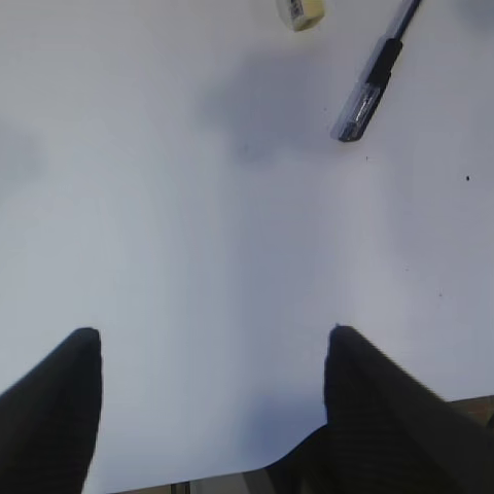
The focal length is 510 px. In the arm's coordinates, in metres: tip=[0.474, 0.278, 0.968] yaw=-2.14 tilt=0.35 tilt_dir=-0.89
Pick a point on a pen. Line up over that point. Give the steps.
Pen: pixel (371, 95)
Spot straight below the gripper: (173, 271)
Error right in the picture ~ 0.119 m
Error up in the picture ~ 0.109 m
Picture right, in the arm's axes = (cos(yaw), sin(yaw)) = (cos(-2.14), sin(-2.14)) = (-0.539, -0.842)
Picture up, in the arm's axes = (-sin(yaw), cos(yaw)) = (0.842, -0.539)
Move = error right * picture right + error up * picture up = 0.119 * (-0.539, -0.842) + 0.109 * (0.842, -0.539) = (0.028, -0.159) m
Target = tip + move = (0.474, 0.278) + (0.028, -0.159) = (0.502, 0.119) m
Distance to move = sqrt(0.028**2 + (-0.159)**2) = 0.161 m
Lined up before moving (within 0.02 m)? 0.161 >= 0.02, so no
